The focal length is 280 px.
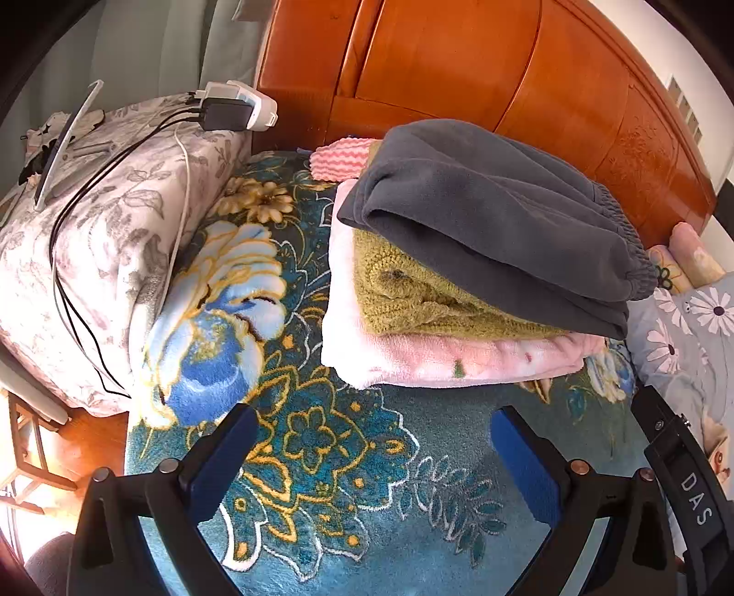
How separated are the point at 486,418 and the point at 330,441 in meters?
0.135

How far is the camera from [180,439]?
147 mm

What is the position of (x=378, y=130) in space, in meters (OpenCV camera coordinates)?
(0.013, -0.344, 0.421)

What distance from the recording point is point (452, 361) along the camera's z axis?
18.9 centimetres

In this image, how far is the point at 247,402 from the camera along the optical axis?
178mm

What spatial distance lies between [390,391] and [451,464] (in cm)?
7.6

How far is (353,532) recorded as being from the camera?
0.144 metres

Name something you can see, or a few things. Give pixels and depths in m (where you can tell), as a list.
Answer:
- pink fleece garment [413,358]: 0.179 m
- teal floral blanket [367,459]: 0.178 m
- grey floral pillow [681,336]
- olive knit sweater [413,294]: 0.162 m
- pink striped cloth [340,158]: 0.386 m

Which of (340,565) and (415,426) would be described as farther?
(415,426)

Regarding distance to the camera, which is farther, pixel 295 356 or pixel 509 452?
pixel 295 356

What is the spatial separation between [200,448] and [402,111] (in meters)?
0.528

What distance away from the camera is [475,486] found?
0.598 feet

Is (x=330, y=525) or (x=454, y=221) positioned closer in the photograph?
(x=454, y=221)

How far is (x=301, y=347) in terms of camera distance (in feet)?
0.701

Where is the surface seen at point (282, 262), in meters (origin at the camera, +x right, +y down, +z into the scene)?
(-0.086, -0.058, 0.259)

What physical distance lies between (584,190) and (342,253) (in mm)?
223

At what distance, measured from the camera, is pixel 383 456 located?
18.2cm

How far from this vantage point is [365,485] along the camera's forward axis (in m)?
0.166
